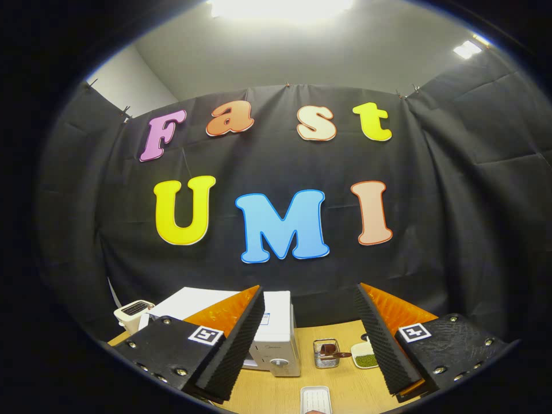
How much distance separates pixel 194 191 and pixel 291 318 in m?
0.632

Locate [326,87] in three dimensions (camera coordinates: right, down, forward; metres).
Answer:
(0.249, -0.777, 0.807)

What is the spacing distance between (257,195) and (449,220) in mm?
863

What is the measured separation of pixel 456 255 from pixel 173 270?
125.5 cm

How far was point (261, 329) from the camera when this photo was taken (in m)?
0.333

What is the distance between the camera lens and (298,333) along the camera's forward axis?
57.3 centimetres

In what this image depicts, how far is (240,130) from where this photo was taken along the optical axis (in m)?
0.749

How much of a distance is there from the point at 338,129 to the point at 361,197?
386 mm

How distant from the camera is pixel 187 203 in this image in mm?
713

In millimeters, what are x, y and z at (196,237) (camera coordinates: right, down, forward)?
(-328, 137, 691)

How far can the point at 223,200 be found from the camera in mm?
723

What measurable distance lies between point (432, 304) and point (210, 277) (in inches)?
42.09

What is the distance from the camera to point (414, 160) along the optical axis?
2.335 feet

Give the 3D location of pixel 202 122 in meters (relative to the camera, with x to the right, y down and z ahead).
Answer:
(-0.378, -0.460, 0.759)

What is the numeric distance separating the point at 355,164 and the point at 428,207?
0.436m

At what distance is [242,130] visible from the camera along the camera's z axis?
2.461 feet

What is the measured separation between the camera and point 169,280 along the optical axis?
2.226 feet

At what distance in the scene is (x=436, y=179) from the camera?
630 mm
